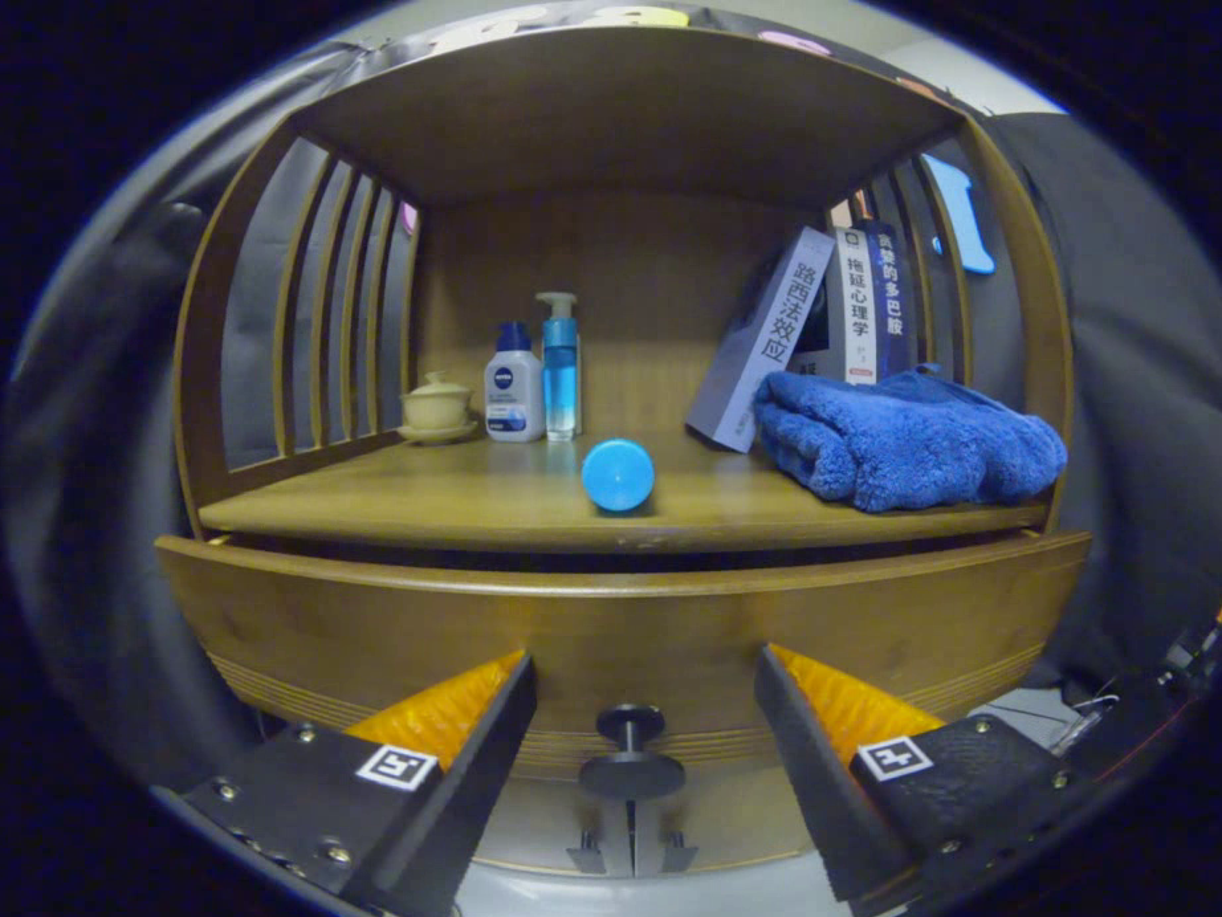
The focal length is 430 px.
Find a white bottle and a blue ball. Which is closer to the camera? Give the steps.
White bottle: pixel (514, 422), depth ≈ 41.8 cm
Blue ball: pixel (615, 465), depth ≈ 19.0 cm
Compare the depths: 19.0 < 41.8
Closer: blue ball
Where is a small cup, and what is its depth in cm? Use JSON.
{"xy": [432, 408], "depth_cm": 39.6}
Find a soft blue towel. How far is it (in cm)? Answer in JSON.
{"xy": [904, 441], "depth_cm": 17.8}
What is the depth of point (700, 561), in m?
0.181
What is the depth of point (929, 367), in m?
0.294
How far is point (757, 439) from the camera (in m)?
0.389
